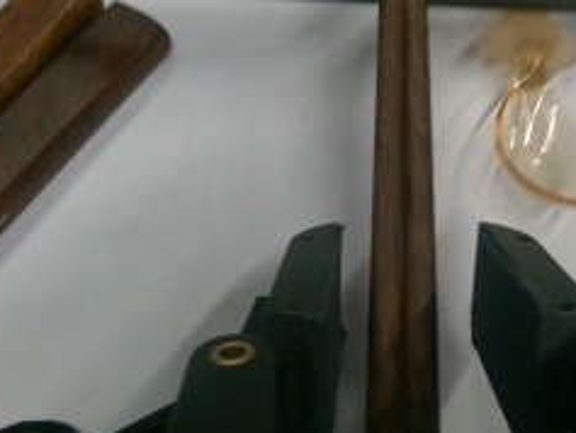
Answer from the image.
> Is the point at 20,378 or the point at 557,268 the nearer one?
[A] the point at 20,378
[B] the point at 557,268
[B]
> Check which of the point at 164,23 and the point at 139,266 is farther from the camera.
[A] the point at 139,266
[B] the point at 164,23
[B]
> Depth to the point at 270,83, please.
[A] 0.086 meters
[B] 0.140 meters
[B]
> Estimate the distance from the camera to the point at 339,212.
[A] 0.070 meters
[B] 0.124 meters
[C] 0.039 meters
[B]
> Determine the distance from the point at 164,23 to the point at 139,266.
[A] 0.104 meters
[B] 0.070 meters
[B]
